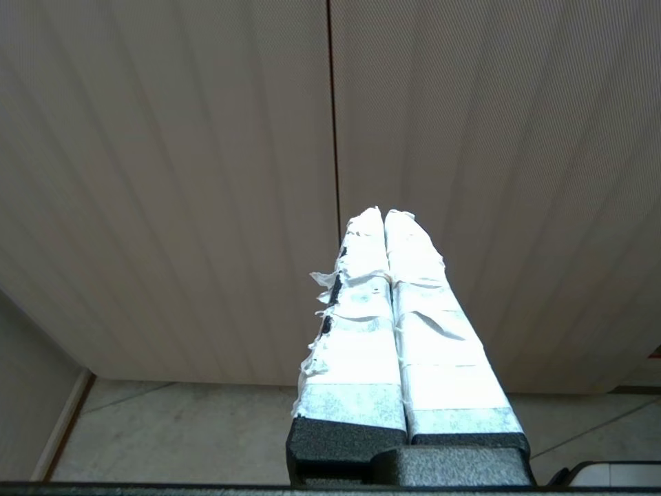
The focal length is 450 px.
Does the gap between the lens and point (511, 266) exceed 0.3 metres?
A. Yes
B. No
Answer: A
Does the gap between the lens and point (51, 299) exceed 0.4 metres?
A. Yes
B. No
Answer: A
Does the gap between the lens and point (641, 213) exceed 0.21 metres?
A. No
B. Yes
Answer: B
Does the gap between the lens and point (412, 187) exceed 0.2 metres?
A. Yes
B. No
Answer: A
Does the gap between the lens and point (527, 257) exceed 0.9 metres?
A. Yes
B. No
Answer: B
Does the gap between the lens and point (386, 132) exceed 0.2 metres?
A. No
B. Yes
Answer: B
